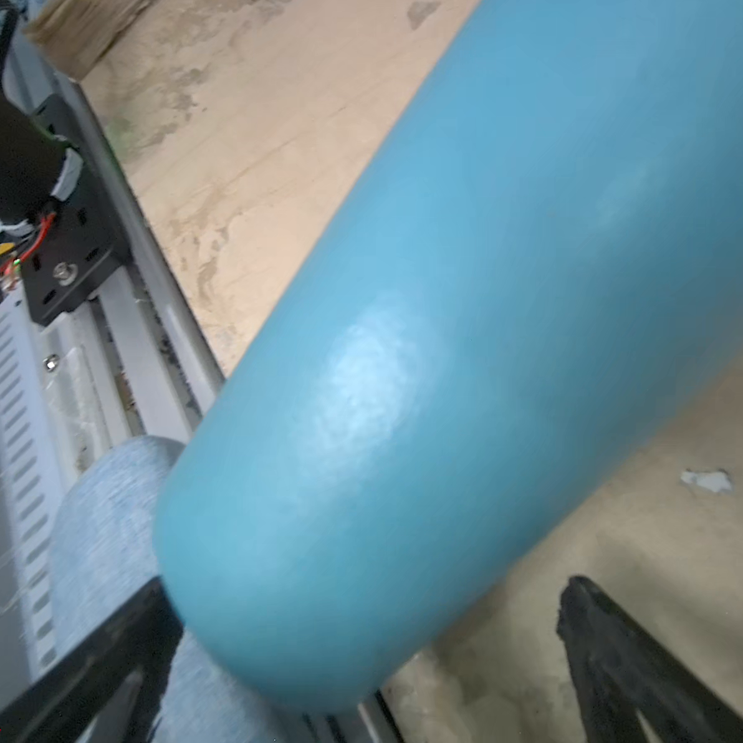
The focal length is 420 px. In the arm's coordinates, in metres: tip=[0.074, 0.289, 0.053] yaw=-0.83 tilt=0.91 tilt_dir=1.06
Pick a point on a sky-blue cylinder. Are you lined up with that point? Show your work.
Sky-blue cylinder: at (632, 162)
Where the gripper would land if lowered straight down: (365, 606)
Gap right in the image ~ 0.060 m
Gap up in the image ~ 0.061 m
Image right, in the arm's axes = (cos(yaw), sin(yaw)) = (cos(-0.83), sin(-0.83)) = (0.675, -0.738)
Image up, in the arm's axes = (-sin(yaw), cos(yaw)) = (0.738, 0.675)
Move = gap right * image right + gap up * image up = 0.060 * (0.675, -0.738) + 0.061 * (0.738, 0.675) = (0.086, -0.003) m
Goal = tip + move = (0.074, 0.289) + (0.086, -0.003) = (0.160, 0.286) m
Distance to move = sqrt(0.086**2 + (-0.003)**2) = 0.086 m
Lined up (within 0.02 m)? 0.086 >= 0.02, so no
